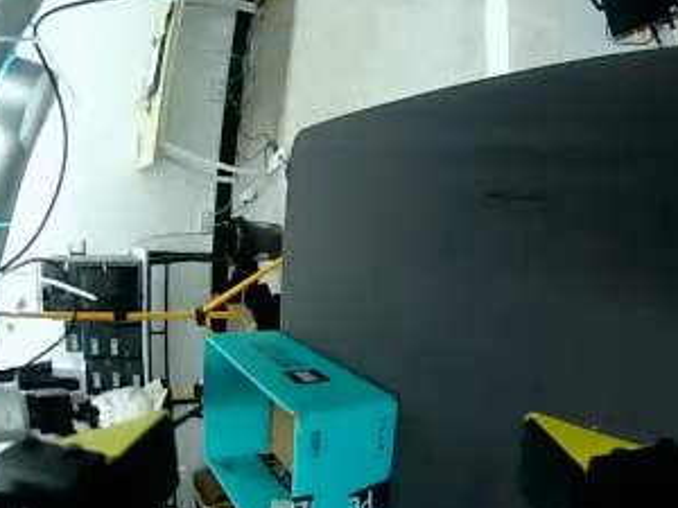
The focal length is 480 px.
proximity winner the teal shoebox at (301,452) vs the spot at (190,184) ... teal shoebox at (301,452)
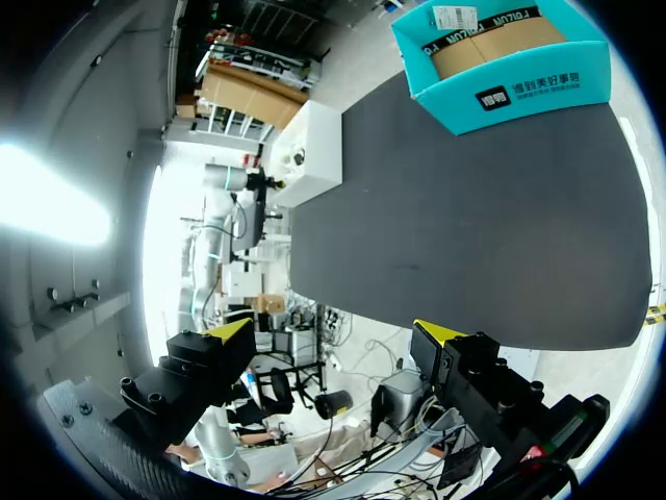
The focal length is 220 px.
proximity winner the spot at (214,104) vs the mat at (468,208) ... mat at (468,208)
